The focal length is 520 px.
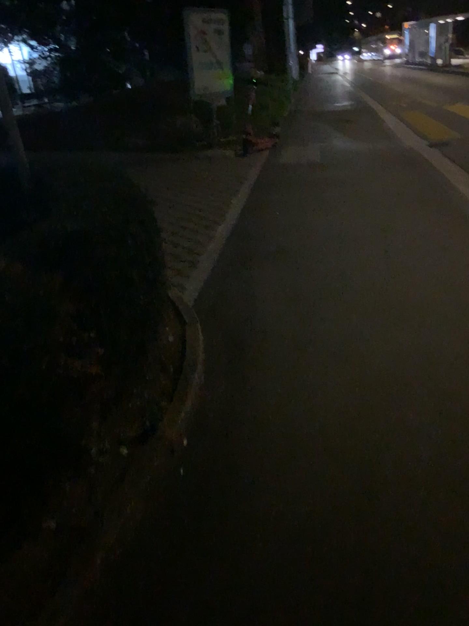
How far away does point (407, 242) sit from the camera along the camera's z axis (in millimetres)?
4352

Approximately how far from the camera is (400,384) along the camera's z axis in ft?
8.20

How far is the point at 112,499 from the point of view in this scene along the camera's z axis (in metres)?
1.82

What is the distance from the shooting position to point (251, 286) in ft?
12.2

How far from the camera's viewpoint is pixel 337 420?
89.5 inches

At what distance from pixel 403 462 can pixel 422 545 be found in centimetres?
39

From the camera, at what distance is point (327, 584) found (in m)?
1.56

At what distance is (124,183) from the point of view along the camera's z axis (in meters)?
2.71

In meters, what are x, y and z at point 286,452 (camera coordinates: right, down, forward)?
(0.21, 0.59, 2.11)

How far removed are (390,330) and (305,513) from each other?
148 cm

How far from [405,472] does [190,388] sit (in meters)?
1.04

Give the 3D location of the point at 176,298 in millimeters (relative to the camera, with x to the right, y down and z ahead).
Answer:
(-392, -53, 3549)

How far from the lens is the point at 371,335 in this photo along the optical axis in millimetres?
2967

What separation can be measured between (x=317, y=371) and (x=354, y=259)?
5.50ft

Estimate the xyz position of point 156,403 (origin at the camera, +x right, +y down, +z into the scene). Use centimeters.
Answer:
(-35, 44, 236)

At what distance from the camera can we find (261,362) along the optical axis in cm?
277

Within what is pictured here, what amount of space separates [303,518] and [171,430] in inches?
25.5
